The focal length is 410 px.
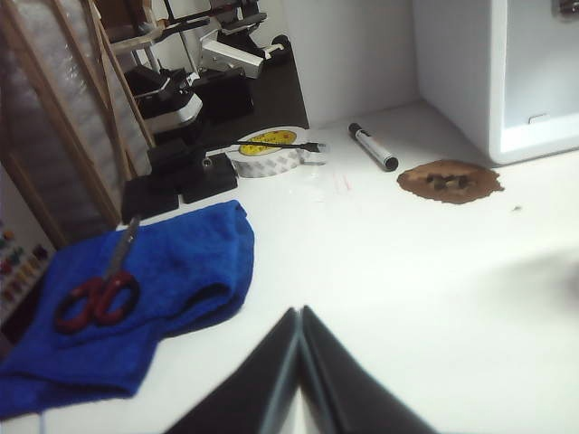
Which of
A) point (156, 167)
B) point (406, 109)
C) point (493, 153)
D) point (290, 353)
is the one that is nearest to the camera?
point (290, 353)

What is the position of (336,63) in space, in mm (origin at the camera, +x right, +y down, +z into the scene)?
(59, -234, 620)

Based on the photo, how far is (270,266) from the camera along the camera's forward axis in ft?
1.256

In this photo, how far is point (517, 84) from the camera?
419 millimetres

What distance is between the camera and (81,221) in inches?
78.30

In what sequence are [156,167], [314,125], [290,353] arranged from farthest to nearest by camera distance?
[314,125] > [156,167] > [290,353]

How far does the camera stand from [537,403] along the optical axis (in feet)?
0.741

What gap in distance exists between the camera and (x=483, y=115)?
41.5cm

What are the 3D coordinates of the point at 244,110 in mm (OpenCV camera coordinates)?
(-416, -849, 3226)

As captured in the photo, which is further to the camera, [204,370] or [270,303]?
[270,303]

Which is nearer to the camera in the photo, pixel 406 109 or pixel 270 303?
pixel 270 303

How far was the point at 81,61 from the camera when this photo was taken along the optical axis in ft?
5.711

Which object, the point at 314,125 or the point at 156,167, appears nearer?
the point at 156,167

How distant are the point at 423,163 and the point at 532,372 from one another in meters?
0.279

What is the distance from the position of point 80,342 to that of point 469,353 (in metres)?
0.290

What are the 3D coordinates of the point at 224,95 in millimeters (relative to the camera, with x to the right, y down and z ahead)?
(-558, -945, 3148)

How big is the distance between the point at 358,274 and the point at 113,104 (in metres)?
1.851

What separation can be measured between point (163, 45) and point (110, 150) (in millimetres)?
1736

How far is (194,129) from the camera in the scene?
109.56 inches

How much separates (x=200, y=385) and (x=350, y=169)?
1.013 ft

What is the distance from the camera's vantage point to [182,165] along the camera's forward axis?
548mm

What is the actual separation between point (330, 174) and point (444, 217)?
0.169 meters

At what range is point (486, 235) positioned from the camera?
0.346 meters
